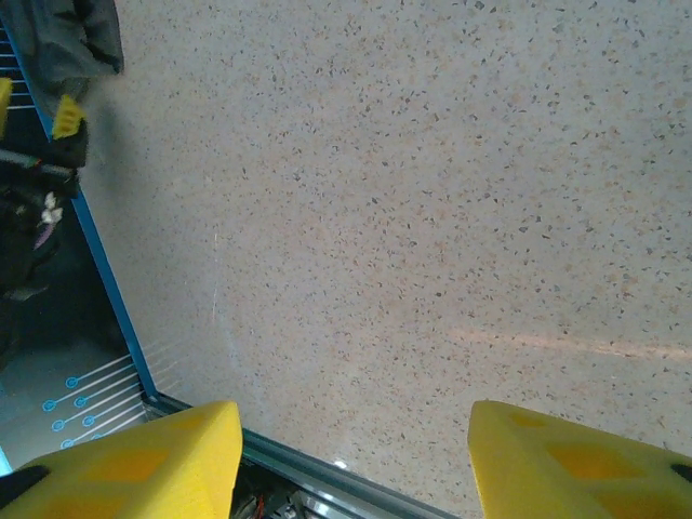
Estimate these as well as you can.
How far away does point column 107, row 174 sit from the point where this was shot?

The camera is 54.1 centimetres from point column 107, row 174.

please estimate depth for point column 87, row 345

70.5 centimetres from the camera.

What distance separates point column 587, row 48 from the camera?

About 18.2 centimetres from the camera.

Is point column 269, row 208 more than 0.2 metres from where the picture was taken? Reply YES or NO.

YES

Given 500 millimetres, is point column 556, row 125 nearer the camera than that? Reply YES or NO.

YES

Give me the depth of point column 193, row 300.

I'd say 49.9 centimetres.

